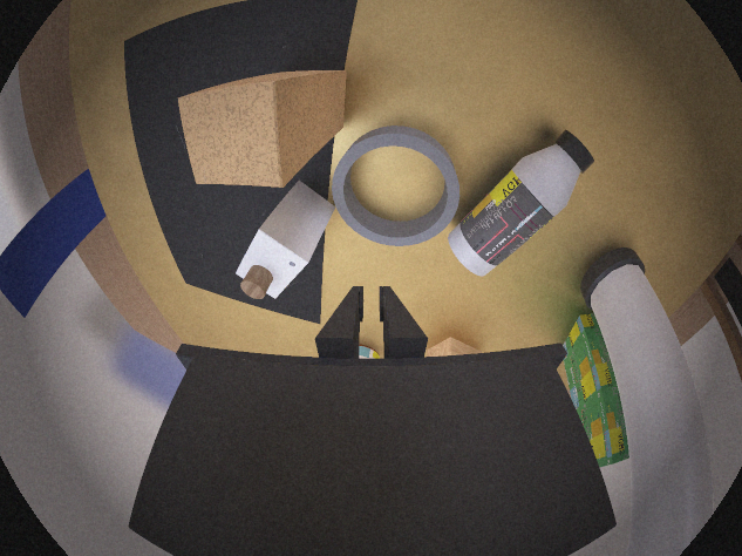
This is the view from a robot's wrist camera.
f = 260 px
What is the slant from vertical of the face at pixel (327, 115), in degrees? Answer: Around 0°
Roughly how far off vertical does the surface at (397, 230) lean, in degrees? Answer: Around 0°
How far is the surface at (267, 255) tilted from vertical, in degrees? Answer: Around 90°
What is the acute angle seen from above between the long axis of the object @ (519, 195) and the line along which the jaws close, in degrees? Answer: Around 61°
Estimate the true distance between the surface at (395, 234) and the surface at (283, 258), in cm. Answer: Around 9 cm
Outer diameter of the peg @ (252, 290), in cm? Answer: Around 2 cm
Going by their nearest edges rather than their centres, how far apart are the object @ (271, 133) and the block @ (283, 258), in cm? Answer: Around 5 cm
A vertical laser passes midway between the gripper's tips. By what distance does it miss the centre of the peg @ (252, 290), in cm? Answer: Around 10 cm
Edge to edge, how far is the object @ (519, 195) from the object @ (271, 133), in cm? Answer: Around 11 cm
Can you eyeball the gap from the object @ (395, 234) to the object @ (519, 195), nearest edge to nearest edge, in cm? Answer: Around 1 cm
